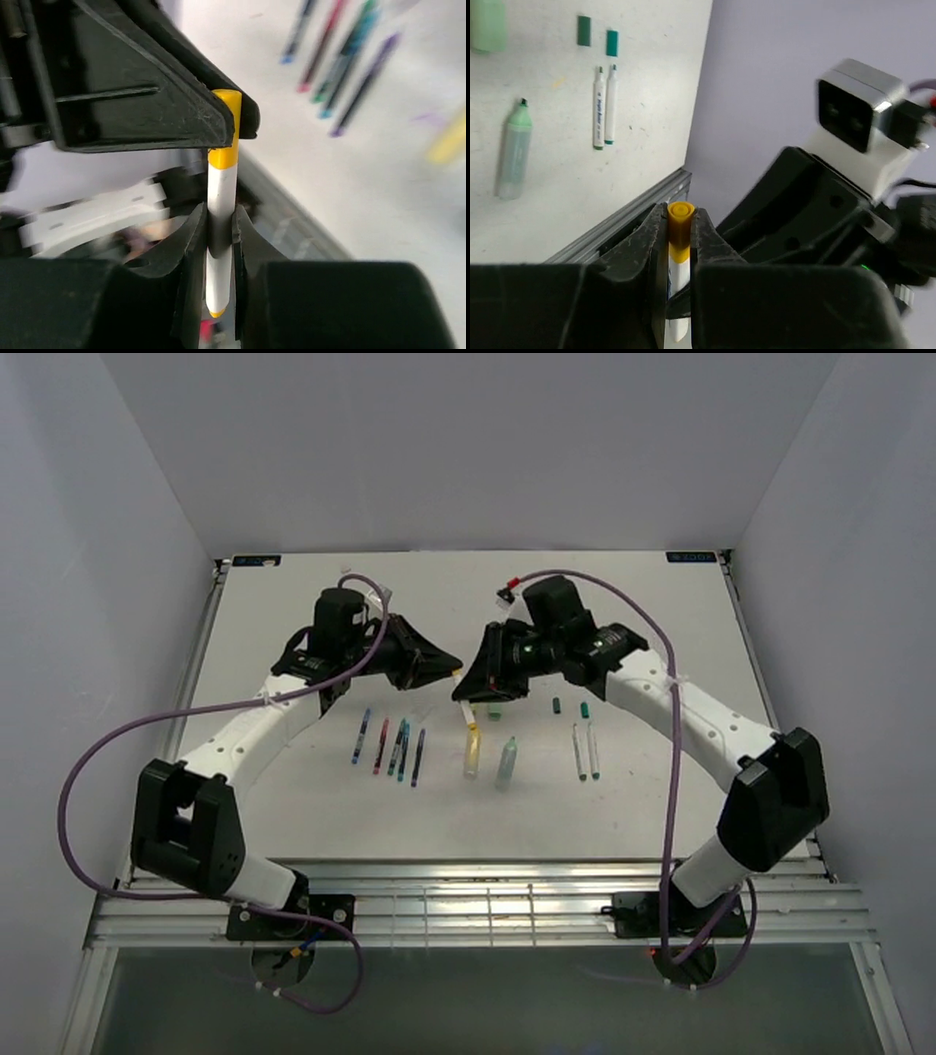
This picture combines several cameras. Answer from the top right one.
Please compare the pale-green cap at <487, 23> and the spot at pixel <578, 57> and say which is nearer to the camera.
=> the pale-green cap at <487, 23>
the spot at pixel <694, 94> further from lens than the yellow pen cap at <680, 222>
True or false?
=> true
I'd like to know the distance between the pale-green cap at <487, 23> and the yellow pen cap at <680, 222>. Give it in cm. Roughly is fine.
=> 23 cm
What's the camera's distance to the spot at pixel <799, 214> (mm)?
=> 173 mm
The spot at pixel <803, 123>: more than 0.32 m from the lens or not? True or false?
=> true
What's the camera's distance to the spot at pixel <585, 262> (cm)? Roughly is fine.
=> 50 cm
